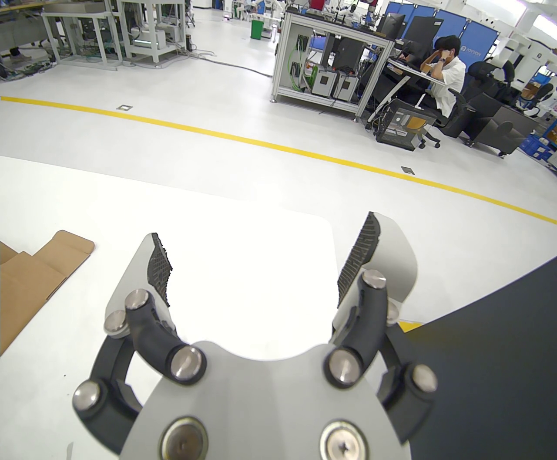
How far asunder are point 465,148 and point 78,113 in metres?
4.80

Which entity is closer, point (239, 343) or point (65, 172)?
point (239, 343)

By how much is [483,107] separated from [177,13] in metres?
4.93

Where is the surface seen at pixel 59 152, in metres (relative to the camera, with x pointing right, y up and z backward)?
(-1.559, 0.552, -1.495)

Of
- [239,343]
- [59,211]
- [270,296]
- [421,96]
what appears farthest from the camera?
[421,96]

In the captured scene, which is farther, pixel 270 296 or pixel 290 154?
pixel 290 154

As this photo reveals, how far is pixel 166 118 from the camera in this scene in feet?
6.54

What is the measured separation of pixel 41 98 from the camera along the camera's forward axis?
2.00 metres

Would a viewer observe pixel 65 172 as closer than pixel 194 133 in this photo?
Yes

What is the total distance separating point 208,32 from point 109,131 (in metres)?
4.78

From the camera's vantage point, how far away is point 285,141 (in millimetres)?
2035

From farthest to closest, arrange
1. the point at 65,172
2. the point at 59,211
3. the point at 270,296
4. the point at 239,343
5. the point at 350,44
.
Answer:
the point at 350,44, the point at 65,172, the point at 59,211, the point at 270,296, the point at 239,343

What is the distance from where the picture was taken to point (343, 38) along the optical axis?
8.101ft

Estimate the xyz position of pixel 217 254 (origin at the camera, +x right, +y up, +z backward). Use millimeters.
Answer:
(-90, -52, -367)

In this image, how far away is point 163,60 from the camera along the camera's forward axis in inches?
122.58

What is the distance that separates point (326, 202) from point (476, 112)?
10.162ft

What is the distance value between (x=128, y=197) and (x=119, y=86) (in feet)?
9.42

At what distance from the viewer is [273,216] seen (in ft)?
1.46

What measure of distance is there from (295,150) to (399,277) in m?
2.02

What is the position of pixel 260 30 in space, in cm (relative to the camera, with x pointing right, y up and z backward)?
(-18.6, 515.6, -524.7)

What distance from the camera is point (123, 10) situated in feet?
8.51

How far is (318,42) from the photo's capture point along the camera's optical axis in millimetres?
2628

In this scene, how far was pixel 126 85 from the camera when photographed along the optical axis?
7.829 feet
